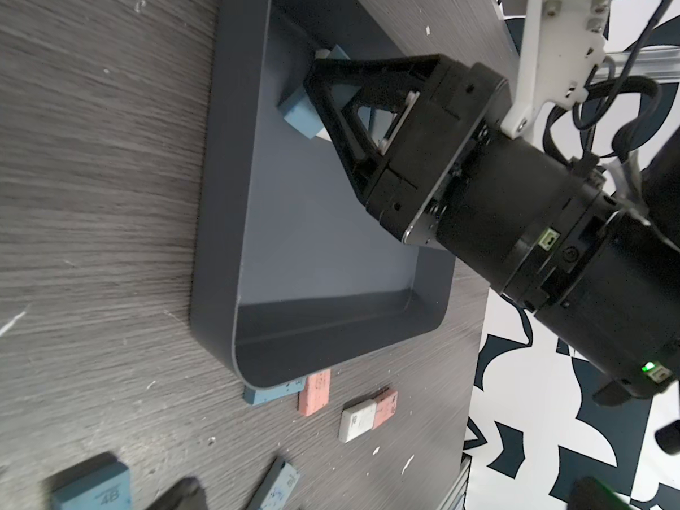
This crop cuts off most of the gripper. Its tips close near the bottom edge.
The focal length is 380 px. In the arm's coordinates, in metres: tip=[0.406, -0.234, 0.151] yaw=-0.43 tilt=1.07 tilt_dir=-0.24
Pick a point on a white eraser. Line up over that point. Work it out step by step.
White eraser: pixel (356, 422)
Spot straight below the gripper: (103, 369)
Offset right in the picture: about 0.174 m
Offset up in the picture: about -0.130 m
Picture right, in the arm's axes = (cos(yaw), sin(yaw)) = (cos(-0.43), sin(-0.43)) = (0.909, -0.417)
Picture up, in the arm's axes = (-sin(yaw), cos(yaw)) = (0.417, 0.909)
Move = offset right * picture right + offset up * picture up = 0.174 * (0.909, -0.417) + (-0.130) * (0.417, 0.909) = (0.104, -0.191) m
Goal = tip + move = (0.406, -0.234) + (0.104, -0.191) = (0.510, -0.425) m
Length of the move = sqrt(0.104^2 + (-0.191)^2) = 0.217 m
Lined up before moving (within 0.02 m)? 0.217 >= 0.02, so no
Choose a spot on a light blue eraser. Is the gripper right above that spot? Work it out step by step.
Light blue eraser: pixel (296, 107)
Spot straight below the gripper: (103, 369)
Offset right in the picture: about 0.109 m
Offset up in the picture: about 0.104 m
Picture right, in the arm's axes = (cos(yaw), sin(yaw)) = (cos(-0.43), sin(-0.43)) = (0.909, -0.417)
Picture up, in the arm's axes = (-sin(yaw), cos(yaw)) = (0.417, 0.909)
Move = offset right * picture right + offset up * picture up = 0.109 * (0.909, -0.417) + 0.104 * (0.417, 0.909) = (0.142, 0.049) m
Goal = tip + move = (0.406, -0.234) + (0.142, 0.049) = (0.548, -0.185) m
Length of the move = sqrt(0.142^2 + 0.049^2) = 0.150 m
Lined up (within 0.02 m)? 0.150 >= 0.02, so no
